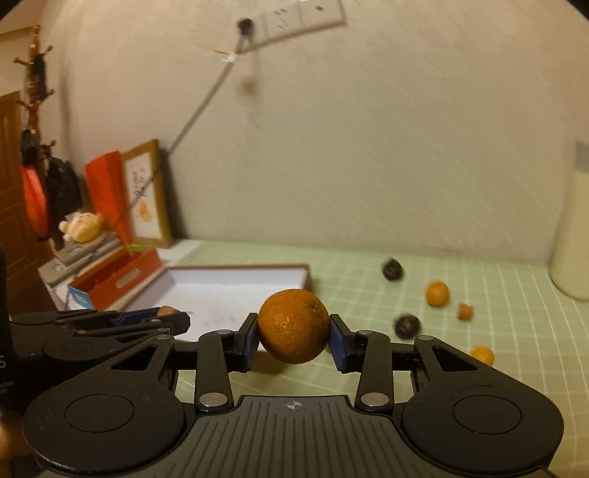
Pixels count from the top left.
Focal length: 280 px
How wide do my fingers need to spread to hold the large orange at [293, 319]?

About 3.2 centimetres.

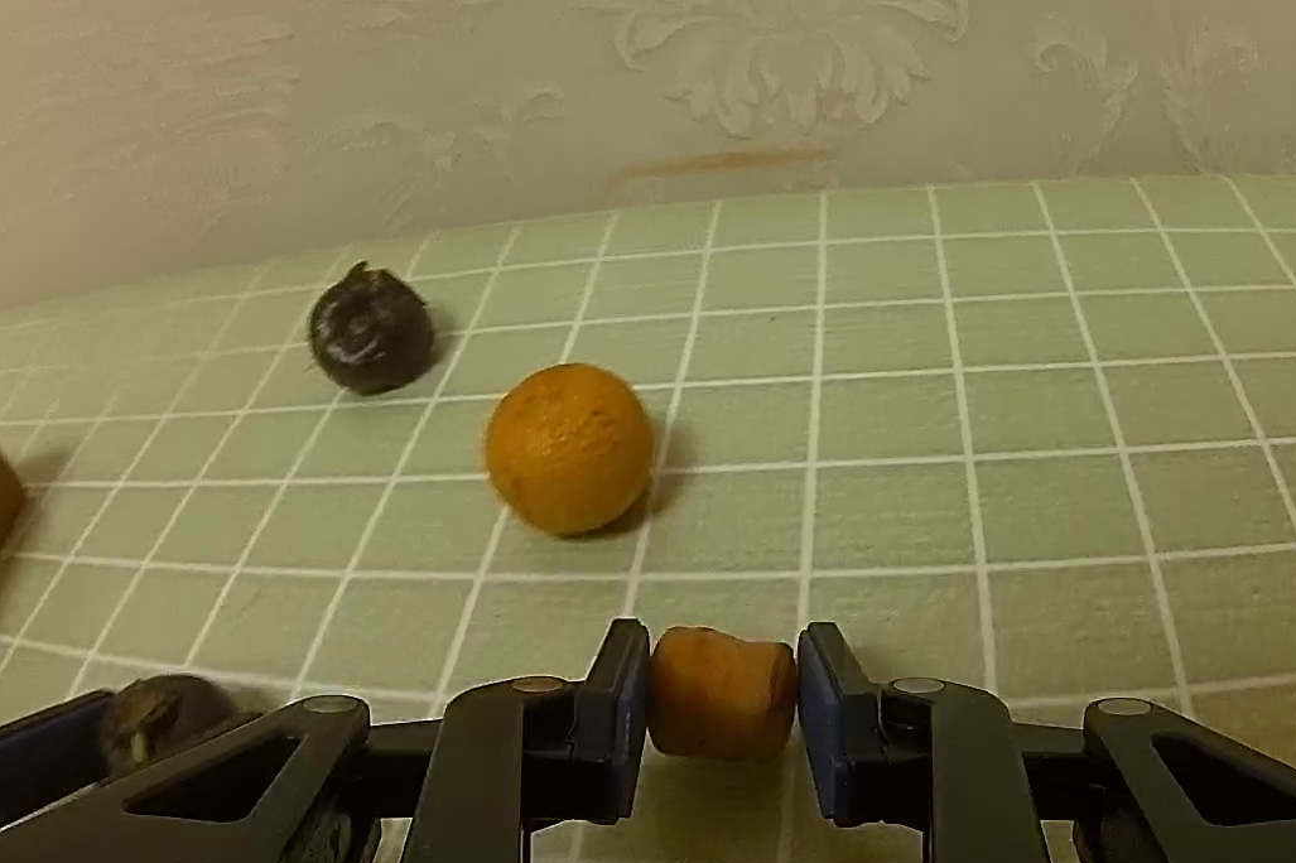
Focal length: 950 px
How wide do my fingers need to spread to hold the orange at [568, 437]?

About 3.8 centimetres.

